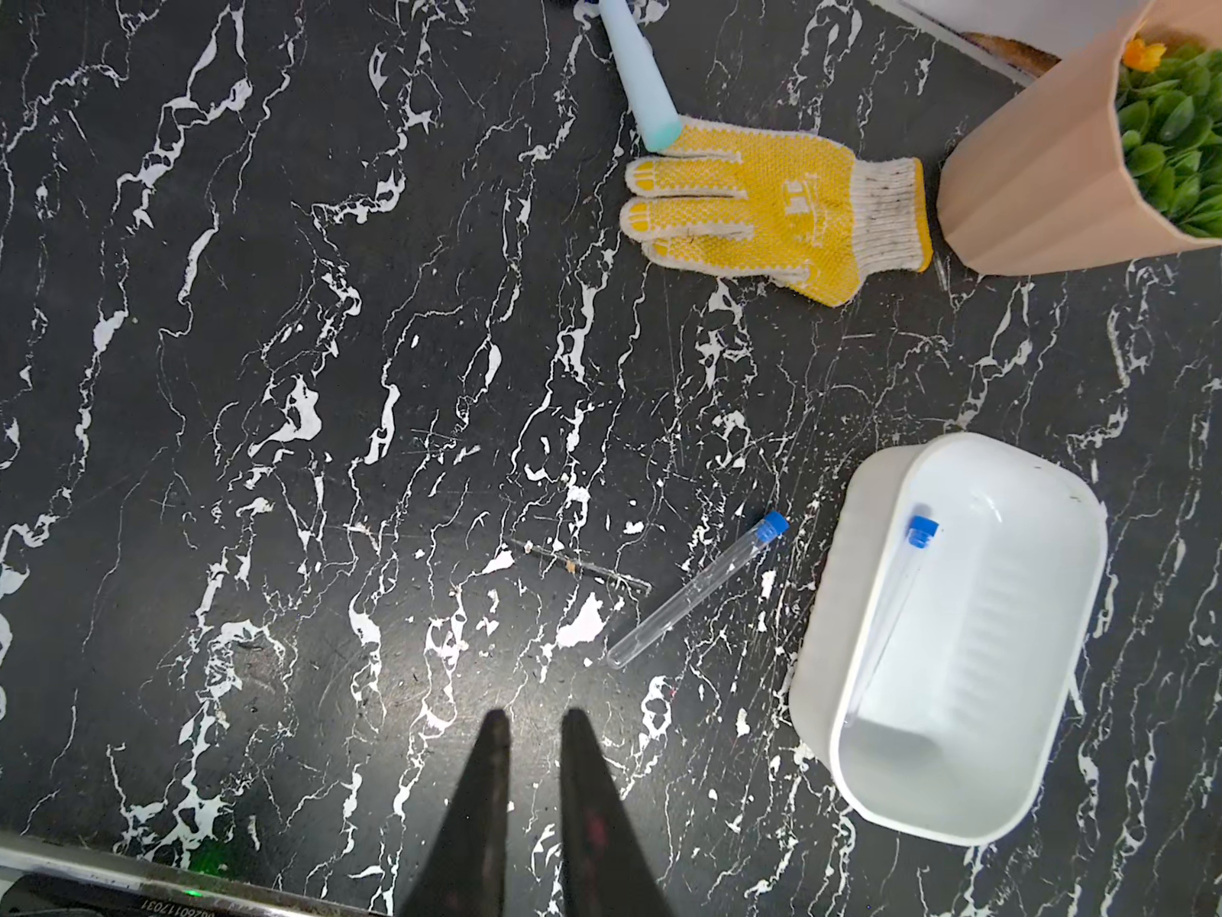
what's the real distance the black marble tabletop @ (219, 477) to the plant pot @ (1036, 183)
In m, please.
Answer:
0.54 meters
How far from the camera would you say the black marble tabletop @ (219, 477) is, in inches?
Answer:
13 inches
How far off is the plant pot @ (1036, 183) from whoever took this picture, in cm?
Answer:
31 centimeters
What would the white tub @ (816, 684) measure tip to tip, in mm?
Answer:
248 millimeters
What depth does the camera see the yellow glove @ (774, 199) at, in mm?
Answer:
365 millimeters
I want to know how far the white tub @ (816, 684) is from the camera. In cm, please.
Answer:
35 centimeters
